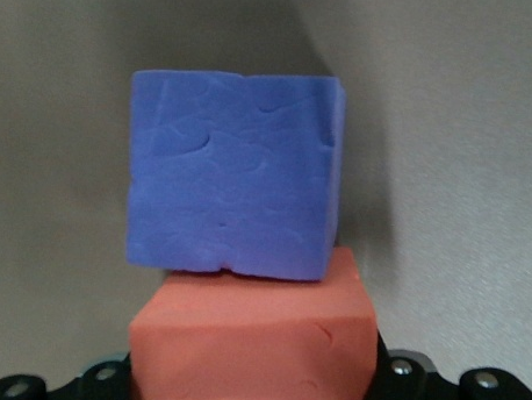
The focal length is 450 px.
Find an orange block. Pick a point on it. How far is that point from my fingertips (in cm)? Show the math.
Where the fingertips would meet: at (265, 321), depth ≈ 16.4 cm
Orange block: at (235, 354), depth ≈ 10.5 cm
Ahead = object depth − fingertip depth = 10.5 − 16.4 = -5.9 cm
Right of the fingertips ≈ -0.3 cm
Down from the fingertips ≈ -1.4 cm
Straight-line distance = √(ahead² + right² + down²) = √((-5.9)² + (-0.3)² + (-1.4)²) = 6.1 cm
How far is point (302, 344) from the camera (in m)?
0.106
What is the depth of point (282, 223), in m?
0.125
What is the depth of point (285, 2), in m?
0.181
